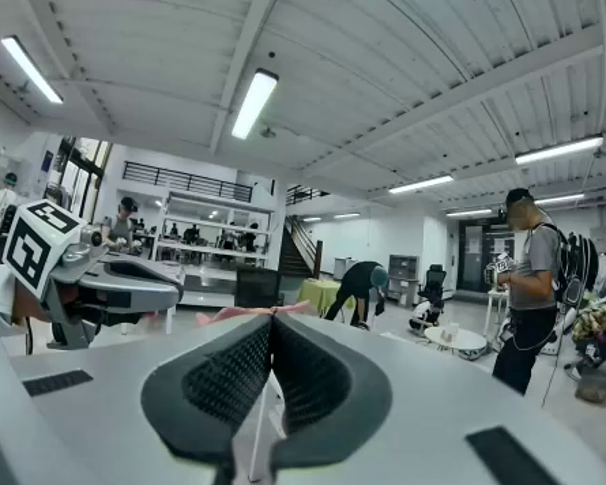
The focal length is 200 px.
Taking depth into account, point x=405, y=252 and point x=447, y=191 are 1.99 meters apart.
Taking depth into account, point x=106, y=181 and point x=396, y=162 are 10.05 meters apart.
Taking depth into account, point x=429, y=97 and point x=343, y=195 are 3.48 meters apart.
